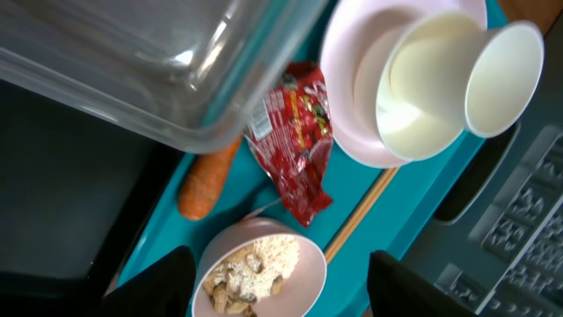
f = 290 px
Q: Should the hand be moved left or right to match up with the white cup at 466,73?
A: right
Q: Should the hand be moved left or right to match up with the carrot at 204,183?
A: left
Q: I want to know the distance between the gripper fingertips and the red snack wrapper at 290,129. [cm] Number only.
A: 14.3
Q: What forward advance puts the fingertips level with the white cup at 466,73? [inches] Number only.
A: 4.5
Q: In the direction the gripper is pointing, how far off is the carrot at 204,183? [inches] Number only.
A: 4.2
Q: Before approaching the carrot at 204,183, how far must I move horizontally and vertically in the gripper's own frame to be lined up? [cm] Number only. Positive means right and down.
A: -5.5, 3.4
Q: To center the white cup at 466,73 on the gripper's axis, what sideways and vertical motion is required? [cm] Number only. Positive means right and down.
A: 11.8, -4.2
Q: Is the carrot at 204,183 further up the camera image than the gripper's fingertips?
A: yes
